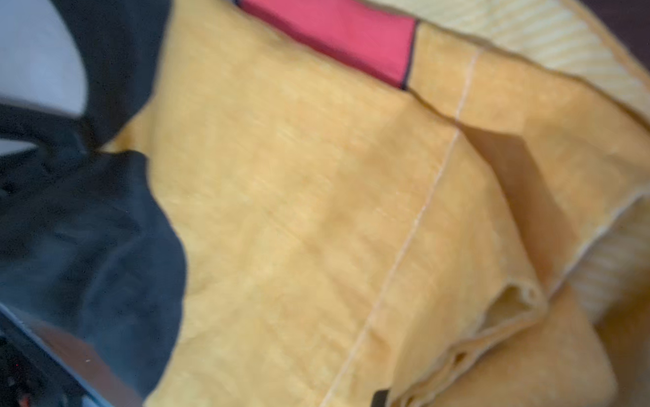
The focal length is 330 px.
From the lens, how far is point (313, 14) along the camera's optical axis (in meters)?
0.107

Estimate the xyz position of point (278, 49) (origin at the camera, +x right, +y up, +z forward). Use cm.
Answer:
(-1.3, 4.5, 11.2)

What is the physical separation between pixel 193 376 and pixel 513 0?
7.37 inches

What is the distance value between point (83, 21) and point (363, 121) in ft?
0.419

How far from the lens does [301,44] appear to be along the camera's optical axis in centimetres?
11.2

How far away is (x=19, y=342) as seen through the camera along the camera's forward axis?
334mm

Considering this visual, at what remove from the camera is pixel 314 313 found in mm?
119

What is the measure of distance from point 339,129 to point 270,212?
4.0cm

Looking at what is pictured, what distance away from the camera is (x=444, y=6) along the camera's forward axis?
0.086m

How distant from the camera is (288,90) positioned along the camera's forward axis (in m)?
0.112

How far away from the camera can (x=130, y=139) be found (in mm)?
168

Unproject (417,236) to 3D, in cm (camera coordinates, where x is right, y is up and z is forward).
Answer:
(2.8, -0.9, 9.5)

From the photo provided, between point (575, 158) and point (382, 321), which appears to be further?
point (382, 321)

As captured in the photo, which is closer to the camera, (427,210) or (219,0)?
(427,210)

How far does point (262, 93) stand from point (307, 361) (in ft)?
0.292

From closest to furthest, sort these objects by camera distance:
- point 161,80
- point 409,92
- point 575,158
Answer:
1. point 575,158
2. point 409,92
3. point 161,80

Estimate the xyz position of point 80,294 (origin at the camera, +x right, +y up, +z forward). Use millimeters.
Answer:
(-118, -43, 189)

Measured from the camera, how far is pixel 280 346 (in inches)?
5.15

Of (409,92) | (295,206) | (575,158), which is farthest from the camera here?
(295,206)

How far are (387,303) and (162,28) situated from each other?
12.7 centimetres

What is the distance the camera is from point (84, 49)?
16.0cm

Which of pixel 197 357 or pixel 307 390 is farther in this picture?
pixel 197 357

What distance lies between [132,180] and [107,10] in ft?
0.208
